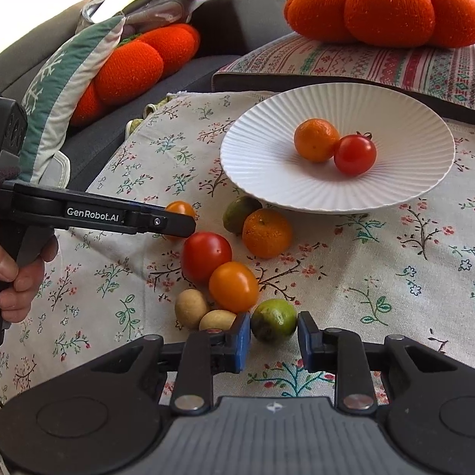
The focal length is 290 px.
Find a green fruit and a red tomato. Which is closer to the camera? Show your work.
Green fruit: at (274, 319), depth ~ 13.9 cm
Red tomato: at (206, 255), depth ~ 20.3 cm
Comparison: 13.9 < 20.3
Answer: green fruit
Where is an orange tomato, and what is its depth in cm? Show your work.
Location: (233, 285)
Edges: (209, 278), (259, 295)
Apparent span = sqrt((259 - 209)**2 + (295 - 278)**2) = 53 px
Actual span ~ 3.6 cm
Depth = focal length * actual span / apparent span = 290 * 3.6 / 53 = 19.7 cm
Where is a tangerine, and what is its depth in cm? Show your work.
Location: (267, 232)
Edges: (252, 213), (280, 254)
Apparent span = sqrt((280 - 252)**2 + (254 - 213)**2) = 50 px
Actual span ~ 3.6 cm
Depth = focal length * actual span / apparent span = 290 * 3.6 / 50 = 20.9 cm
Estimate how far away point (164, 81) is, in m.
0.493
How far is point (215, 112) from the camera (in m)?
0.384
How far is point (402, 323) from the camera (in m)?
0.164
